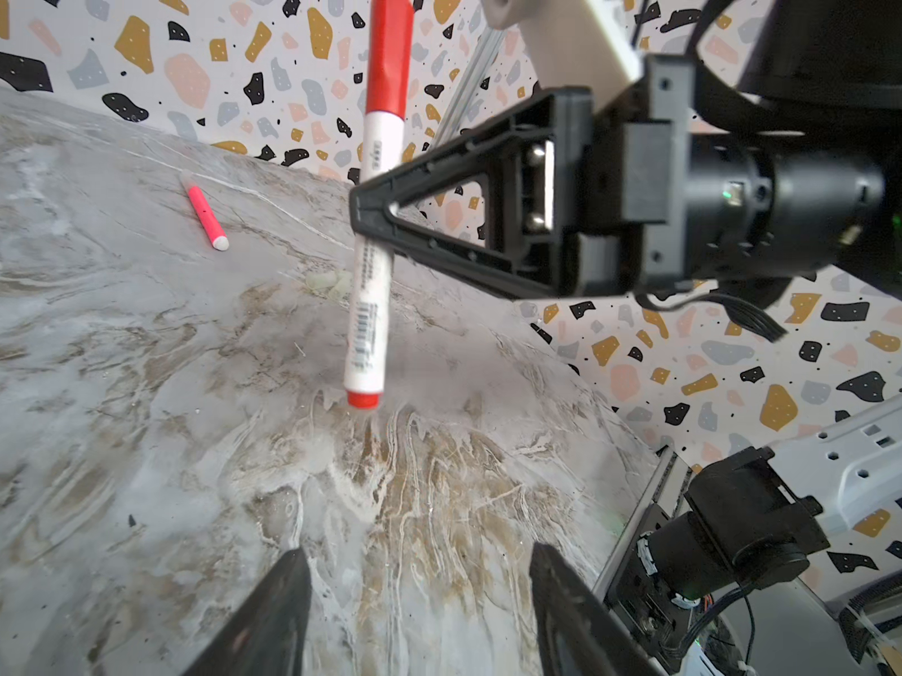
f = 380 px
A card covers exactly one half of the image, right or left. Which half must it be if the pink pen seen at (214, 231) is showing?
Right.
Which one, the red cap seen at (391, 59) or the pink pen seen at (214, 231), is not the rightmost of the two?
The pink pen.
